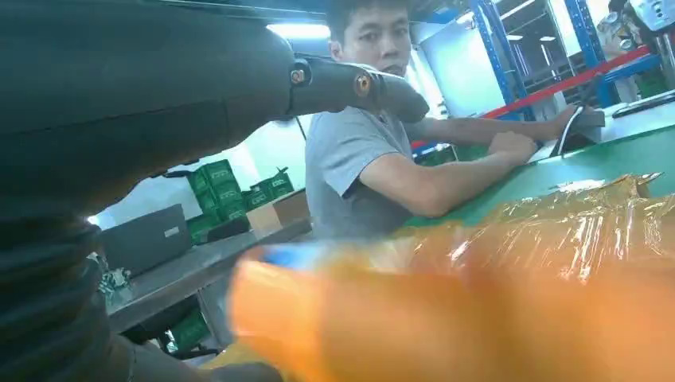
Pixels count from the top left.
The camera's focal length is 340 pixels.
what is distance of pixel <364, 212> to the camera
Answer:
About 62.9 cm from the camera.
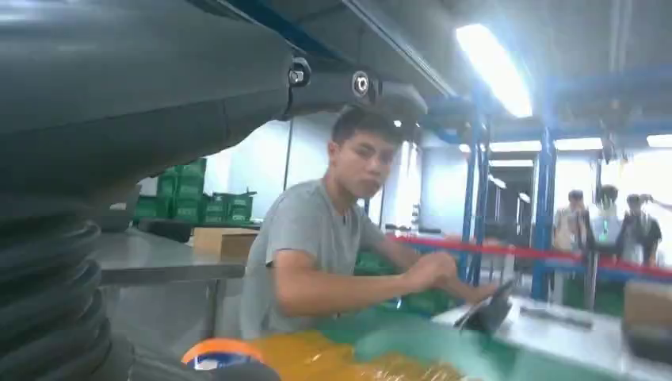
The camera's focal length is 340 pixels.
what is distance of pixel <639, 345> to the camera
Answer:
About 61.5 cm from the camera.
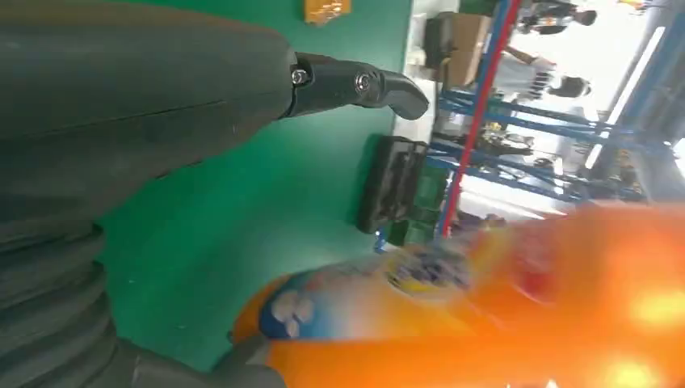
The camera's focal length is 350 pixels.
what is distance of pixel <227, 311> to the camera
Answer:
About 47.7 cm from the camera.
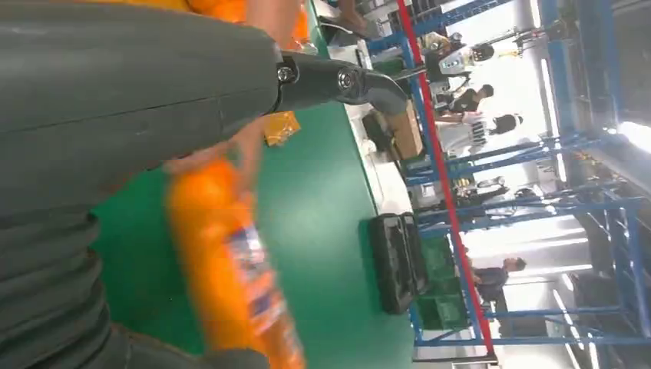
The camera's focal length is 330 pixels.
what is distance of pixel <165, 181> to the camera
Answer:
About 32.5 cm from the camera.
